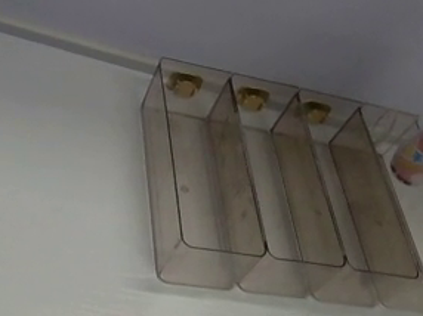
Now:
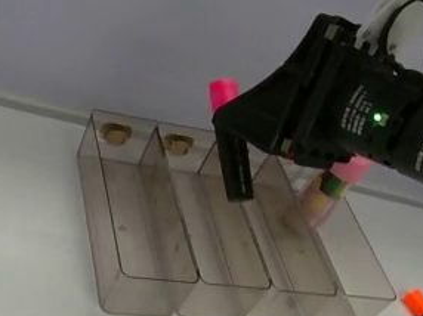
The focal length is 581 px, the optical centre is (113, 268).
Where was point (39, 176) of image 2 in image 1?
[99, 129]
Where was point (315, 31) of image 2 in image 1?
moved
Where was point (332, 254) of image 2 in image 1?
[414, 229]
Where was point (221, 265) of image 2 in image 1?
[290, 235]
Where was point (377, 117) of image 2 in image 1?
moved
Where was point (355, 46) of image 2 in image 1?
moved
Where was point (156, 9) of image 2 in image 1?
out of view
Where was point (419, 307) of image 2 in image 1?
out of view
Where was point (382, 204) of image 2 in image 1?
out of view
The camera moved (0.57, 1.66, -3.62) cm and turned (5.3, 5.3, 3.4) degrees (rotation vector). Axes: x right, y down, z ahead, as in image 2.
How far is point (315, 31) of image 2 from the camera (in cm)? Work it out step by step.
In image 1: it moved, so can't triangulate
Depth by eye: about 38.4 cm
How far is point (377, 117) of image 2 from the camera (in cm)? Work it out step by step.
In image 1: it moved, so can't triangulate
Depth by eye: about 36.2 cm
